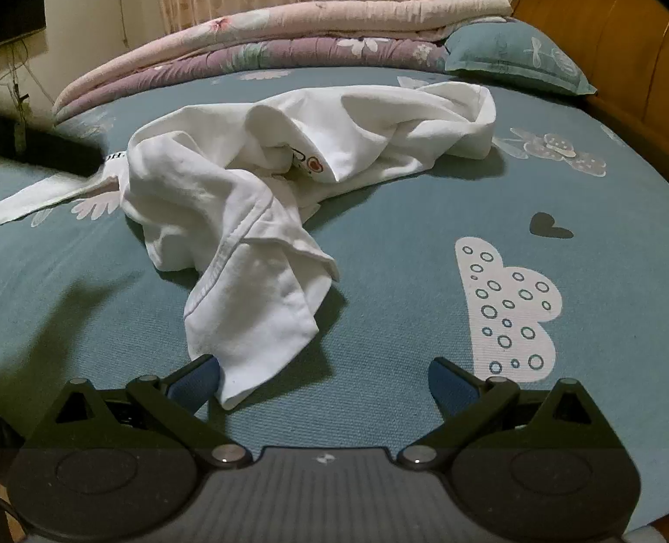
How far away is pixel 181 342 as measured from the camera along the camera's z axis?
0.16 meters

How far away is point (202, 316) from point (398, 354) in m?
0.09

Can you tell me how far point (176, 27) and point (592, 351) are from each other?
120.59 inches

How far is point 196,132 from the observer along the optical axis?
0.18m

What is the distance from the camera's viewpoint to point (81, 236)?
234 mm

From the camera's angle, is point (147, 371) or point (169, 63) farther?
point (169, 63)

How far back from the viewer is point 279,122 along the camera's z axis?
0.604 ft

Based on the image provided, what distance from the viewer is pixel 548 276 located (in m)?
0.18

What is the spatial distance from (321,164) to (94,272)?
0.19 m

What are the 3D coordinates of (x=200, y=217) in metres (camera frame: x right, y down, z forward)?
(-0.072, -0.030, 0.161)

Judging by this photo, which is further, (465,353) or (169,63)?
(169,63)

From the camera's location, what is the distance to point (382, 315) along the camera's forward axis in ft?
0.55

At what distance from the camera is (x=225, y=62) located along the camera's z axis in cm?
82.1

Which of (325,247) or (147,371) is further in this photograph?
(325,247)

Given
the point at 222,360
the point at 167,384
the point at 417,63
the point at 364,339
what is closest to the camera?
the point at 167,384

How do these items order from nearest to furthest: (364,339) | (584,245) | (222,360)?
(222,360) → (364,339) → (584,245)

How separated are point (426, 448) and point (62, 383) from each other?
0.649 ft

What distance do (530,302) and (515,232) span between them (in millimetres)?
69

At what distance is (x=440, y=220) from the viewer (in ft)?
0.74

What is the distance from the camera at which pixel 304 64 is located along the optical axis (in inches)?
31.85

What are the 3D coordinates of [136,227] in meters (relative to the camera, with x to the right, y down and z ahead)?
(-0.168, -0.039, 0.235)

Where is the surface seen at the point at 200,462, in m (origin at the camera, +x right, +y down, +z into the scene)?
(-0.026, 0.038, 0.052)

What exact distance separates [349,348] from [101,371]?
0.14m
